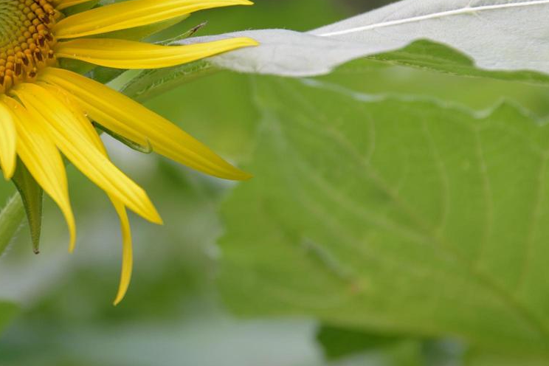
Given the spot at (541,130) and the spot at (472,24), the farther one from the lens is the spot at (541,130).
The extra depth of the spot at (302,266) over the yellow petal near (139,124) is 147 mm.
As the crow flies, the yellow petal near (139,124) to the spot at (54,123) is 21 mm.
The estimated depth of the spot at (54,123) from the camera is 394 mm.
A straight line from the spot at (302,266) to the spot at (472,24) would be 152 mm long.
